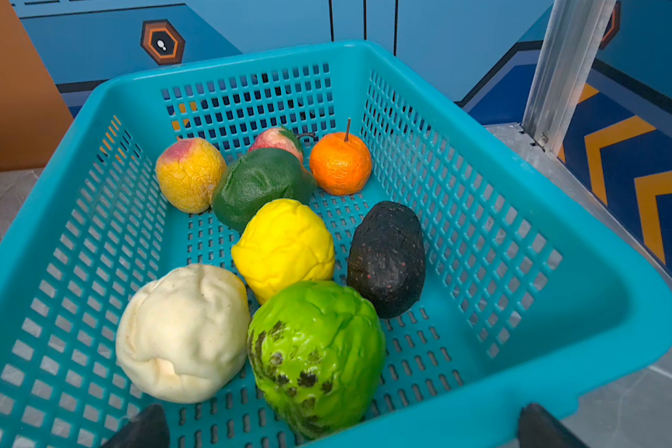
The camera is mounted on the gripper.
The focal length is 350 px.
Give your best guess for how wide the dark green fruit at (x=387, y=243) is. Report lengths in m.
I'd estimate 0.046 m.

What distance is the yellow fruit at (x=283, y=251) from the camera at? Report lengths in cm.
20.0 cm.

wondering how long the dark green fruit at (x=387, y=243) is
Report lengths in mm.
Looks like 69 mm.

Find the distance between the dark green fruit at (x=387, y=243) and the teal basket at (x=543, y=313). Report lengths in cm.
Around 8.6 cm, point to point.

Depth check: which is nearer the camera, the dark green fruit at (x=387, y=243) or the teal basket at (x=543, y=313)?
The teal basket is nearer the lens.

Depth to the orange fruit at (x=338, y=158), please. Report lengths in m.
That's 0.304 m.

